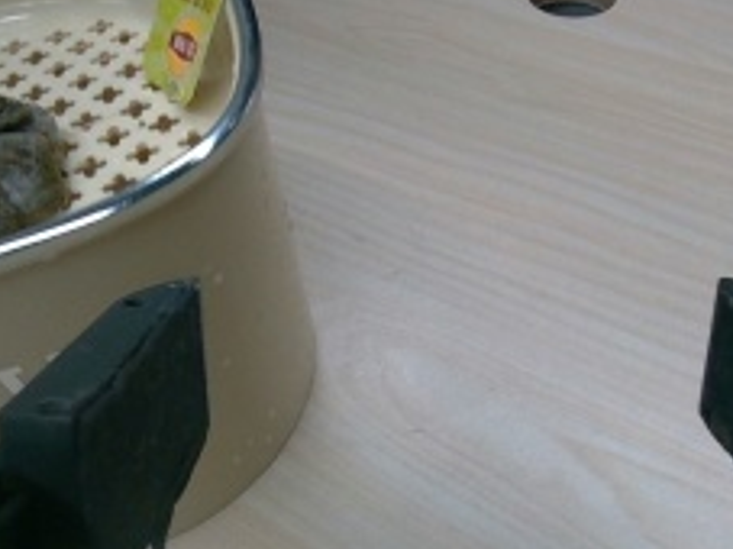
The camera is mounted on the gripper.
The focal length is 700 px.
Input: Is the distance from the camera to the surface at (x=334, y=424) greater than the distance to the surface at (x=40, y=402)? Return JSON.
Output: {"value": true}
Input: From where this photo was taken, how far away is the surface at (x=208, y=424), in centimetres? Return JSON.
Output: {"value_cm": 9.5}
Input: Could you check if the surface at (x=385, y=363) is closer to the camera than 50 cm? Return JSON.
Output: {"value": true}
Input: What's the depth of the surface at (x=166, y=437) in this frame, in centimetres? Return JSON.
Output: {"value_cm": 8.2}
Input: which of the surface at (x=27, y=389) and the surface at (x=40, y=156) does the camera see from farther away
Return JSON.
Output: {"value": "surface at (x=40, y=156)"}
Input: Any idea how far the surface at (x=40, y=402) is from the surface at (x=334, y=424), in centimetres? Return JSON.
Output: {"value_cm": 17.2}
